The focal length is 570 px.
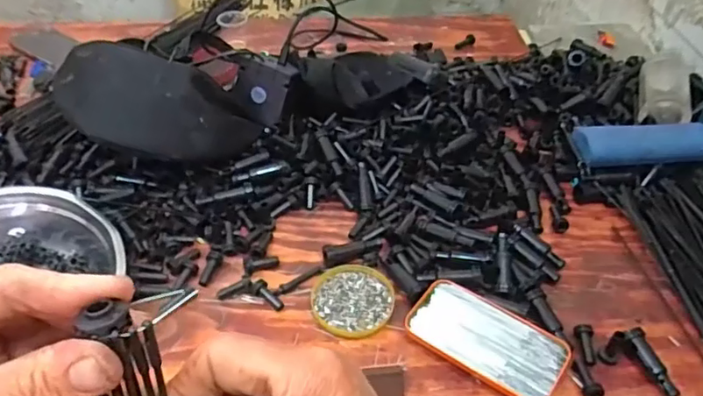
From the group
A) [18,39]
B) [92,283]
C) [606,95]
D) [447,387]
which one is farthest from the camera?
[18,39]

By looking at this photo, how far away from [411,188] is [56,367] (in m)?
0.525

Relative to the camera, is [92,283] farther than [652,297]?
No

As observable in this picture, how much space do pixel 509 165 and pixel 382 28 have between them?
46.4 centimetres

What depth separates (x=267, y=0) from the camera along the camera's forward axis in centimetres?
165.9

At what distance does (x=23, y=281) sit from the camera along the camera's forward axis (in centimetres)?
21.5

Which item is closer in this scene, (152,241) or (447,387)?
(447,387)

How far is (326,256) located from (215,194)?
160mm

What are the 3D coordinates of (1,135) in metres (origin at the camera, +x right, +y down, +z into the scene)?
(-0.457, -0.082, 0.747)

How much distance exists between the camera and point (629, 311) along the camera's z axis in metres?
0.584

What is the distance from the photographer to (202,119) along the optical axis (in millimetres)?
696

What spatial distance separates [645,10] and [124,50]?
2.969 feet

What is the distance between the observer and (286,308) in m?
0.583

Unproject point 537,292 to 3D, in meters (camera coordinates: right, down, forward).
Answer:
(0.188, 0.095, 0.576)

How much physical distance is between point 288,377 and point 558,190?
57.0 cm

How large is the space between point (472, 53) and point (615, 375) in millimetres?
628

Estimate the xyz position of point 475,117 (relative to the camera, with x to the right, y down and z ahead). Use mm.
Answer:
(172, -111, 794)

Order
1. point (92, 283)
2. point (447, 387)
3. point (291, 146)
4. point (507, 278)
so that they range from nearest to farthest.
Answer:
point (92, 283)
point (447, 387)
point (507, 278)
point (291, 146)

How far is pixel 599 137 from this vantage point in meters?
0.709

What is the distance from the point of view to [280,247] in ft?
2.117

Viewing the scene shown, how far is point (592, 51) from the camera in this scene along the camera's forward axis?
0.984 metres

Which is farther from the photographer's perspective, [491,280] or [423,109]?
[423,109]

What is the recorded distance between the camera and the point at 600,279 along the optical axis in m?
0.615
